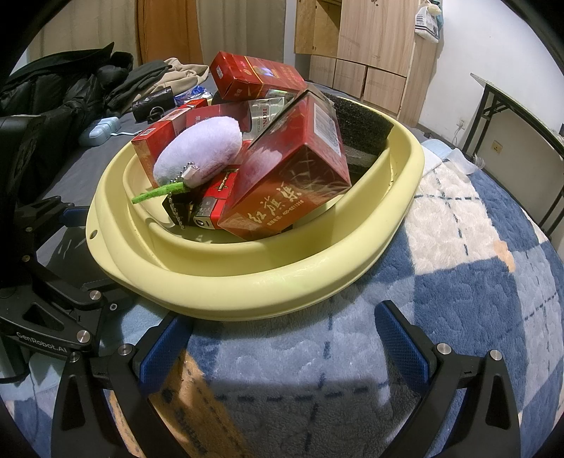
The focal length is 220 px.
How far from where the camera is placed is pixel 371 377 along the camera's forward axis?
82 millimetres

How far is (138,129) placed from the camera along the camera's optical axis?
24.8cm

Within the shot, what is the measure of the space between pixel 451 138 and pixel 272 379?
6.336 ft

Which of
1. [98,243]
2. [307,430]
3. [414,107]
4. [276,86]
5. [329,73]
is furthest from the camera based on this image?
[329,73]

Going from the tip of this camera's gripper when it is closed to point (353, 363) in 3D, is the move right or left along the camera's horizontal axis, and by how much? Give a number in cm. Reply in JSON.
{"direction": "right", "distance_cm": 3.0}

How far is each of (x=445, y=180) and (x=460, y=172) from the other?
37 millimetres

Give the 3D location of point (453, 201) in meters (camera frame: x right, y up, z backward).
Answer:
(0.143, 0.037, -0.144)

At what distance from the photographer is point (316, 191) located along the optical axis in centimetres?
7.9

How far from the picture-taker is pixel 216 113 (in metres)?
0.140

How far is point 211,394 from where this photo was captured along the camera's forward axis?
8.1cm

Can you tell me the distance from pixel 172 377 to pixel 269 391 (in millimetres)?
48

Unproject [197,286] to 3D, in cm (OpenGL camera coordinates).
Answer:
(-3.2, -1.5, -7.6)

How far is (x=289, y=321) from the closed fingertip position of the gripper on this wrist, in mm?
27

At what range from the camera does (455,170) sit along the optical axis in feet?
0.543

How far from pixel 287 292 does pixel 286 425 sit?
0.062 metres

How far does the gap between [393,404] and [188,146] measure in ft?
0.541

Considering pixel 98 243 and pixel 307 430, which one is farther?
pixel 98 243

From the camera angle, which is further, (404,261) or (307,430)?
(404,261)

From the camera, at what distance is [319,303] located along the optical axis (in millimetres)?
107

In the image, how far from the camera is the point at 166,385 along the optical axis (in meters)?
0.078

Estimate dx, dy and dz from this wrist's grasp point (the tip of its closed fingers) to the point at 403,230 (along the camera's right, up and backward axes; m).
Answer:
(0.077, 0.047, -0.001)

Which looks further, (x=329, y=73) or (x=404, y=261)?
(x=329, y=73)

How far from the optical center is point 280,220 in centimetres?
9.3

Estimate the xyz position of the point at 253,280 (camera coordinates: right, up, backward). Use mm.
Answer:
(-11, -12, -76)

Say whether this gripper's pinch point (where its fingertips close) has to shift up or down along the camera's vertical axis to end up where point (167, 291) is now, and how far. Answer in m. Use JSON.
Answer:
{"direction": "up", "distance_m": 0.019}

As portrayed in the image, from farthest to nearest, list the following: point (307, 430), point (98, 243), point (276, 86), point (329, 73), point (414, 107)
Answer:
point (329, 73)
point (414, 107)
point (276, 86)
point (98, 243)
point (307, 430)

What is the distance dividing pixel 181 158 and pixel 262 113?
7.4 cm
